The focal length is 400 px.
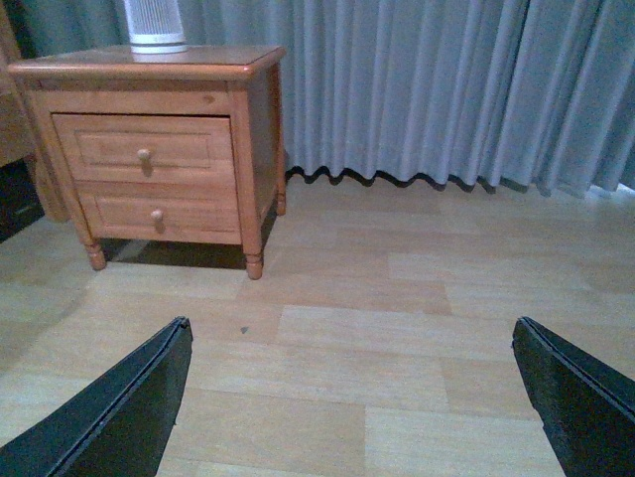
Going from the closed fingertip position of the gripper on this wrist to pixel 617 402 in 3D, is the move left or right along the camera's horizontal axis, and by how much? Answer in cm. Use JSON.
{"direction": "right", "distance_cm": 4.6}

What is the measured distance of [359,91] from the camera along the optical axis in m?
1.231

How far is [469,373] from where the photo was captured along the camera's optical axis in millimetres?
756

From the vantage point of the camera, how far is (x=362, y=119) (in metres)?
1.283

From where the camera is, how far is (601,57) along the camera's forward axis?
1106mm

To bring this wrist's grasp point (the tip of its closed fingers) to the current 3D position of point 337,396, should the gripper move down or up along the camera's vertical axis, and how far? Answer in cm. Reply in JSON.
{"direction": "down", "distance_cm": 25.2}

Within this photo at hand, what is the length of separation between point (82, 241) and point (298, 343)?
1.917 feet

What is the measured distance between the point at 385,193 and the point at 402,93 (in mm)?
359

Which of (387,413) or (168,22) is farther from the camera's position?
(168,22)

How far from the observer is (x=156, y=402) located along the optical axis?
0.083 metres

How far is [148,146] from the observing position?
0.830 m

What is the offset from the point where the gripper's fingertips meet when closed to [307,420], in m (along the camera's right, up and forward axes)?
(-0.026, -0.277, 0.564)

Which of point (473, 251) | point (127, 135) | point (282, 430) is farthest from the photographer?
point (473, 251)

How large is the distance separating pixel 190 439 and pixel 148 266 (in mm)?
531

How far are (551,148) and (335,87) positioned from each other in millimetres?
729

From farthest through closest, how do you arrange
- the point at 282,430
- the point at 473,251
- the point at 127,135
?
the point at 473,251 → the point at 127,135 → the point at 282,430

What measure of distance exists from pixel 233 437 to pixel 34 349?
1.534 feet

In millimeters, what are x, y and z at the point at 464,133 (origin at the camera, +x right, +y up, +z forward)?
(476, 355, 1275)

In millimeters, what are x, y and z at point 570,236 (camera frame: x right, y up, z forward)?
(768, 22, 1194)

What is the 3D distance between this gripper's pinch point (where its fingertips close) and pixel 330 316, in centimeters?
81.1

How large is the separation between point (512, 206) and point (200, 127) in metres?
1.061

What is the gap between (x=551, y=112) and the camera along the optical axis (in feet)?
3.925

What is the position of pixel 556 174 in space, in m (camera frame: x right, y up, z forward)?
(0.794, 0.229, 1.306)

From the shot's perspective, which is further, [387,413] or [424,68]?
[424,68]

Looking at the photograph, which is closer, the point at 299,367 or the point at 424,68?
the point at 299,367

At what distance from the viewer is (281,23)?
112.1 cm

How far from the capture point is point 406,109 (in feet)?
4.124
